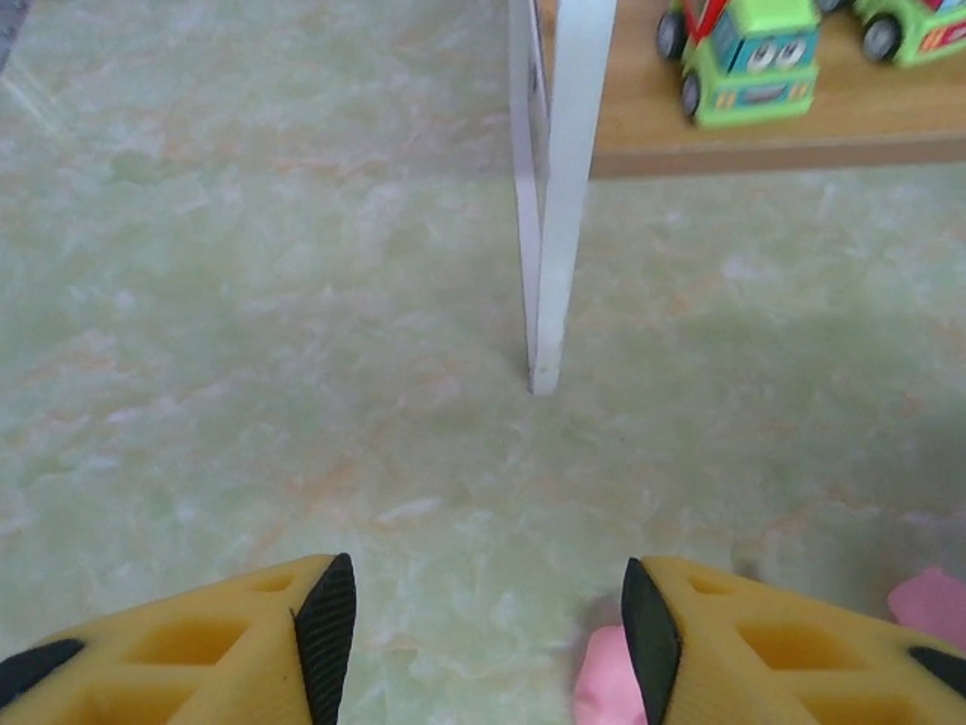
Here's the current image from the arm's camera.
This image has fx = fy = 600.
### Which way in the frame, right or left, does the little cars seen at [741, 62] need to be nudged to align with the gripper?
left

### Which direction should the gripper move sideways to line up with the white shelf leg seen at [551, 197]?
right

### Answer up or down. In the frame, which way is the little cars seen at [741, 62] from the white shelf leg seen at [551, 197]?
up

